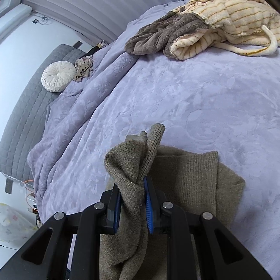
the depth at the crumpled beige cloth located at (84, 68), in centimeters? 95.1 centimeters.
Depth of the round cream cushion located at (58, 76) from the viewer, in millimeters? 1003 millimeters.
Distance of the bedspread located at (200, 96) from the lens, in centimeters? 21.8 centimeters.
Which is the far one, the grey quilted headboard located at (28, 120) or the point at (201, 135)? The grey quilted headboard located at (28, 120).
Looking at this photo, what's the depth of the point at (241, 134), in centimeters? 15.3 centimeters.
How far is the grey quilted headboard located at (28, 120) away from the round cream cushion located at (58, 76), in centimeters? 51.4 centimeters.
